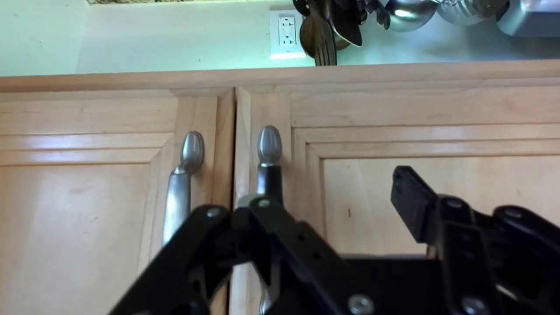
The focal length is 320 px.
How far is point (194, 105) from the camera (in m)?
0.230
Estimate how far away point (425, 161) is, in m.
0.219
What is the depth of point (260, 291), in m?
0.185
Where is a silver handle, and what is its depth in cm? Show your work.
Position in the image: (177, 204)
Edges: (168, 185), (190, 191)
Span in the image = sqrt((190 - 168)^2 + (191 - 185)^2) = 23 px
Real span: about 1.3 cm
Distance = focal length * real span / span in the image = 320 * 1.3 / 23 = 18.1 cm
